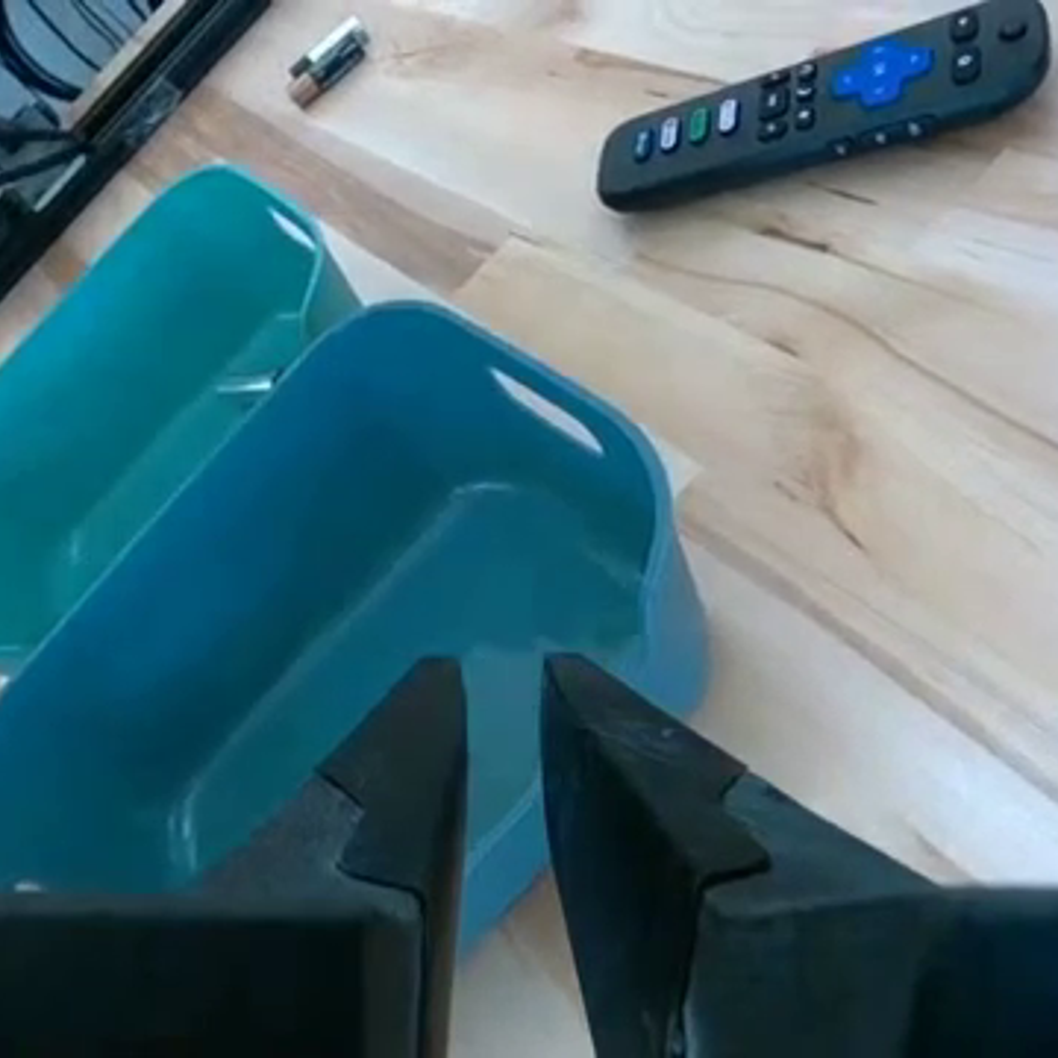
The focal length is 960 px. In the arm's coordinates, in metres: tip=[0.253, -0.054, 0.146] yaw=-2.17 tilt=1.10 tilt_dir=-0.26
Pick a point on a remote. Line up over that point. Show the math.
Remote: at (924, 83)
Spot straight below the gripper: (829, 963)
Error right in the picture ≈ 0.094 m
Error up in the picture ≈ 0.234 m
Picture right, in the arm's axes = (cos(yaw), sin(yaw)) = (cos(-2.17), sin(-2.17)) = (-0.564, -0.826)
Picture up, in the arm's axes = (-sin(yaw), cos(yaw)) = (0.826, -0.564)
Move = error right × picture right + error up × picture up = 0.094 × (-0.564, -0.826) + 0.234 × (0.826, -0.564) = (0.140, -0.210) m
Goal = tip + move = (0.253, -0.054) + (0.140, -0.210) = (0.393, -0.264) m
Length of the move = √(0.140² + (-0.210)²) = 0.252 m
Lined up to begin with (within 0.02 m)? 0.252 ≥ 0.02, so no
